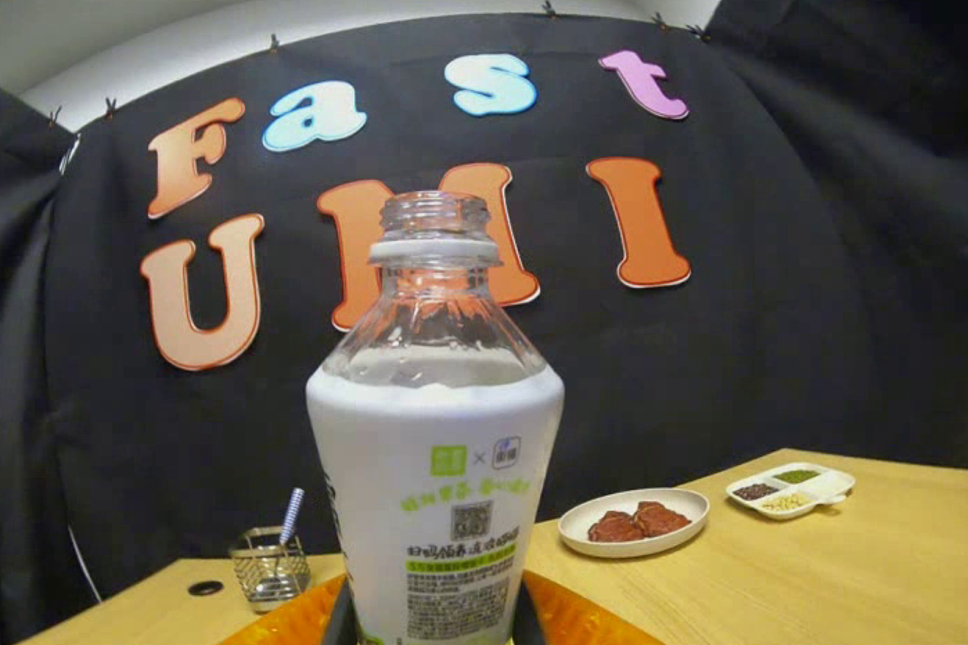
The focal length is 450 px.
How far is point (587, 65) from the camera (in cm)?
72.2
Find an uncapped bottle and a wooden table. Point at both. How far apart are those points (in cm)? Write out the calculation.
Uncapped bottle: pixel (434, 533), depth ≈ 8.9 cm
Wooden table: pixel (783, 601), depth ≈ 22.0 cm
Difference across the image ≈ 30.1 cm
Depth difference = 22.0 − 8.9 = 13.1 cm
Total distance = √(difference across the image² + depth difference²) = √(30.1² + 13.1²) = 32.8 cm
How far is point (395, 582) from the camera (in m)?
0.10
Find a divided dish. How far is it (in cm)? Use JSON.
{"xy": [791, 490], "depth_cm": 38.8}
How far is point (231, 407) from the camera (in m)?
0.72
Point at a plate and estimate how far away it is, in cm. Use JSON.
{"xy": [634, 523], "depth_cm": 44.6}
